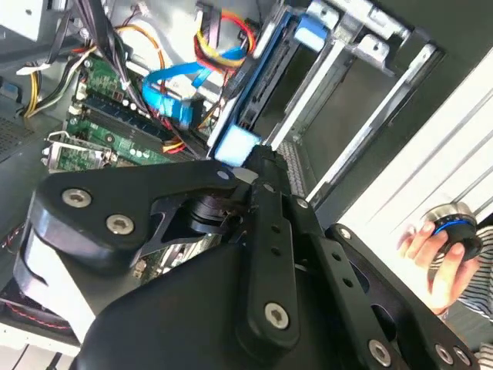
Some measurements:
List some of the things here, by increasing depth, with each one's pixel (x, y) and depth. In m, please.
1. blue ribbon cable: [167, 105], 0.157 m
2. green circuit board: [100, 78], 0.326 m
3. green circuit board: [127, 151], 0.370 m
4. green circuit board: [69, 159], 0.377 m
5. green circuit board: [152, 260], 0.432 m

